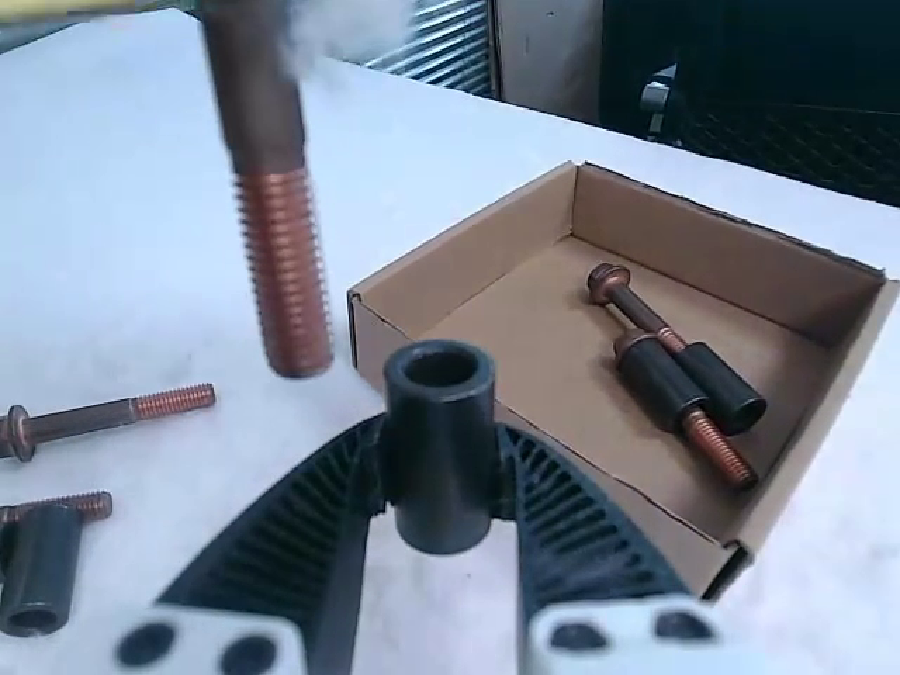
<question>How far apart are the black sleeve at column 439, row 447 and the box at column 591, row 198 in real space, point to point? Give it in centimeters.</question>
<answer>roughly 23.8 centimeters</answer>
